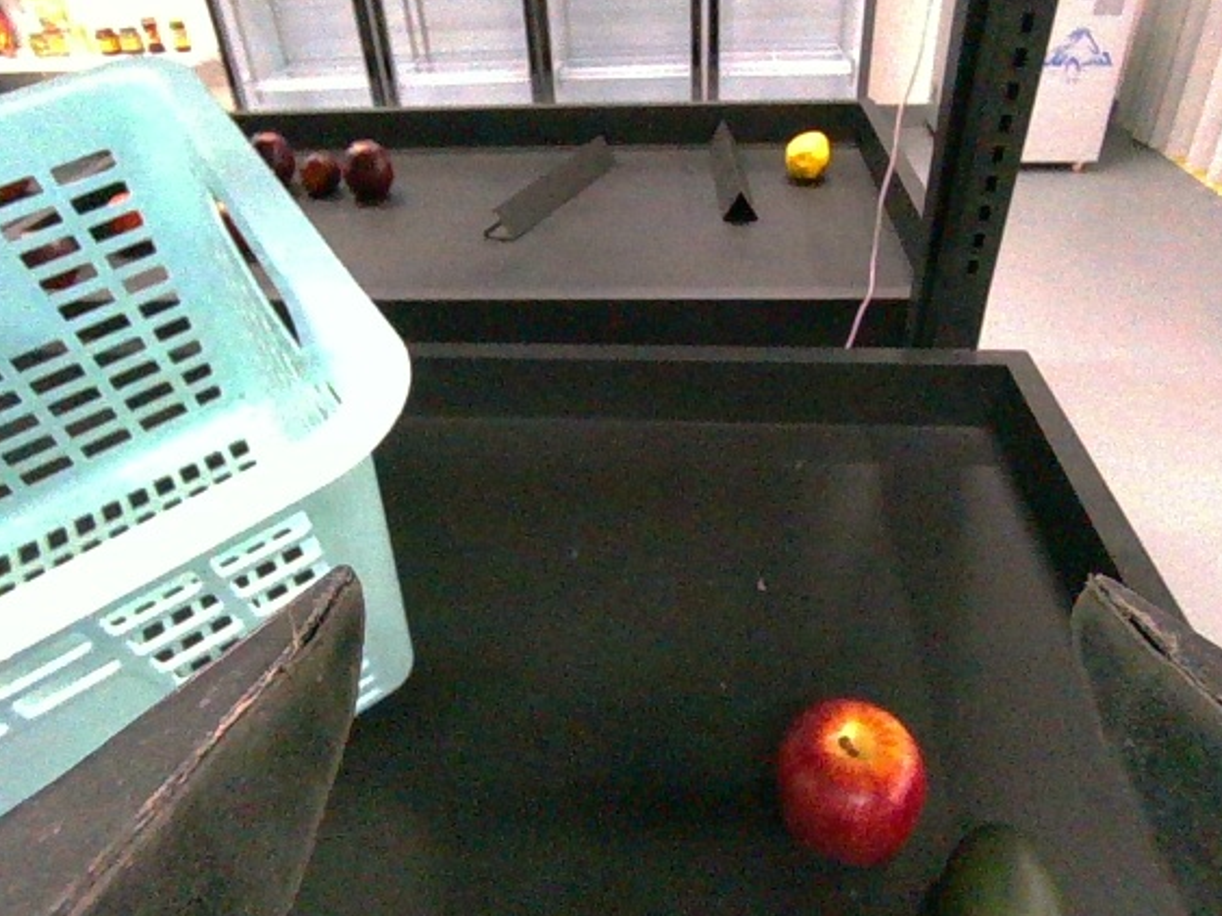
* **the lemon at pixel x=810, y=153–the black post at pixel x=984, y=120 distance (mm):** 656
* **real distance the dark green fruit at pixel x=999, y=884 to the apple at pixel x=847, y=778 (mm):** 83
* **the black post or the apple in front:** apple
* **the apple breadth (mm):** 78
